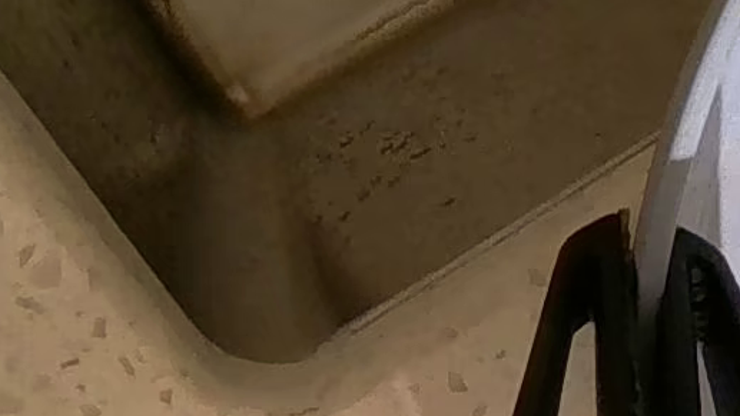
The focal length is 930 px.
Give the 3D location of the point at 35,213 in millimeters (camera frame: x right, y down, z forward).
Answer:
(-43, 1, 132)

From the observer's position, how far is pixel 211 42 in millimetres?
330

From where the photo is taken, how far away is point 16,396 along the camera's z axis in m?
0.136

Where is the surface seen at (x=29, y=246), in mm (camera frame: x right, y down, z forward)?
(-44, 5, 133)

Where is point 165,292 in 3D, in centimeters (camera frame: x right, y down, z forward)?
(-2.9, 1.2, 14.2)

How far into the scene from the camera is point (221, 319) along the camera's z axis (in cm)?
14.9

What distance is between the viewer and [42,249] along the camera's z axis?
134 mm

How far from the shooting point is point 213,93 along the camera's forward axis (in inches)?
13.03

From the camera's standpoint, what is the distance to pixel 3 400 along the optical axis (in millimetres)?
136

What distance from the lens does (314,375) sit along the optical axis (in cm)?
14.4

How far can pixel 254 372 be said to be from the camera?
0.143 metres

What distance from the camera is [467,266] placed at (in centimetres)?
14.6
